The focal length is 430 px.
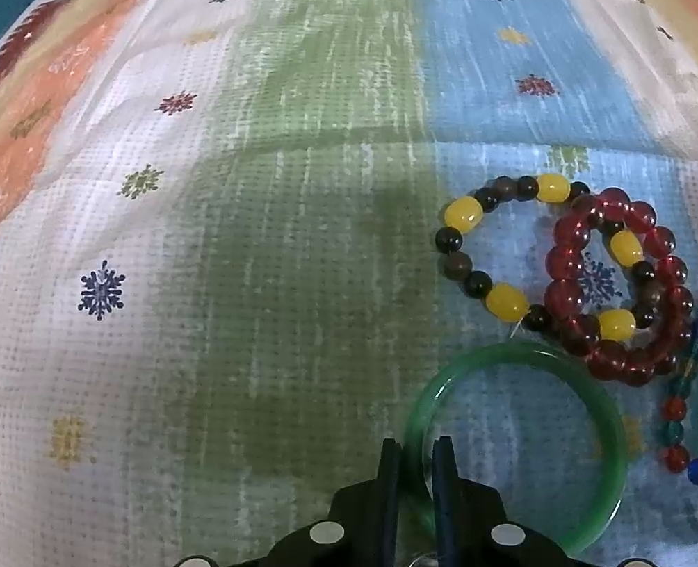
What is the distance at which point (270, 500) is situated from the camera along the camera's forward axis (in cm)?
11.2

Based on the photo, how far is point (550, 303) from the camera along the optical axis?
128 millimetres

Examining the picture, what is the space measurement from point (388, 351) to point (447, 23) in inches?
8.11

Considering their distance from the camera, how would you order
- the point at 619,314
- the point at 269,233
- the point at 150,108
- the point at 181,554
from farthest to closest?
the point at 150,108 > the point at 269,233 > the point at 619,314 > the point at 181,554

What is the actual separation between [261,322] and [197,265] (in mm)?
36

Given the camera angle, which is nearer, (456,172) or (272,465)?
(272,465)

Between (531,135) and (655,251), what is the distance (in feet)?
0.247

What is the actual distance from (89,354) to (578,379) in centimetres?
17.4

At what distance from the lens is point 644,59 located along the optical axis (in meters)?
0.207

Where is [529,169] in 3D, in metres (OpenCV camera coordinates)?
(0.072, -0.050, 0.162)

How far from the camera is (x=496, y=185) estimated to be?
0.154 meters

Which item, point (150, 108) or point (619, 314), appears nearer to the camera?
point (619, 314)

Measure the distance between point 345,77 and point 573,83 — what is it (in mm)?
120

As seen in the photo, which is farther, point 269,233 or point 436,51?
point 436,51

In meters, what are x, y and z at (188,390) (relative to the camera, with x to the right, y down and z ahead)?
(-0.054, 0.033, 0.130)

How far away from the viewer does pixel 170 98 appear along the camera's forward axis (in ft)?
0.673

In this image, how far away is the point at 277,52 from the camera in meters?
0.215

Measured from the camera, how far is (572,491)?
0.353 feet

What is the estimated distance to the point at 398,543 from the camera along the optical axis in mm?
105

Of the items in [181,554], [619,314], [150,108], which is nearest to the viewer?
[181,554]

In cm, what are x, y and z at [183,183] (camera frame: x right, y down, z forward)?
(-7.2, -4.5, 17.4)

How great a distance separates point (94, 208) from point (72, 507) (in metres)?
0.126

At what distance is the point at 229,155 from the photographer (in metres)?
0.180
